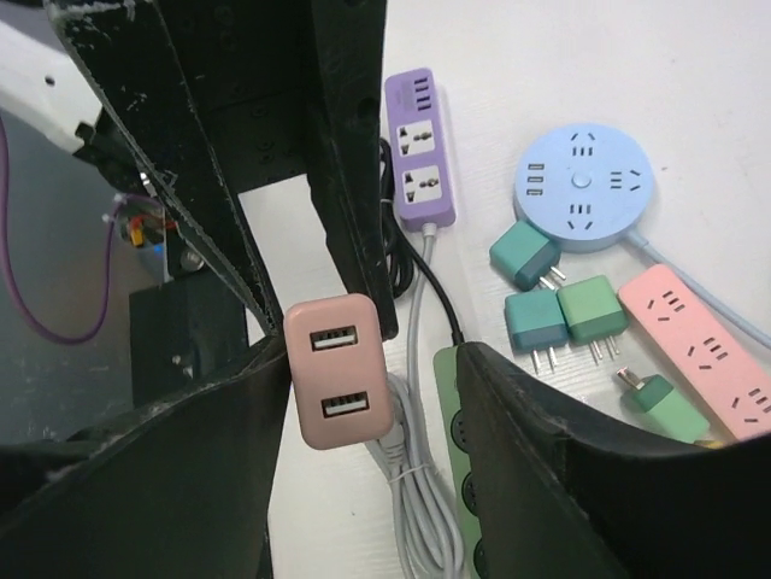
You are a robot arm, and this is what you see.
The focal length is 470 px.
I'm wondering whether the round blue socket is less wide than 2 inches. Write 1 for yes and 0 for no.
0
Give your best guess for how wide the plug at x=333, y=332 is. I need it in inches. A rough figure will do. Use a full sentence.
From the image, the width of the plug at x=333, y=332 is estimated at 1 inch.
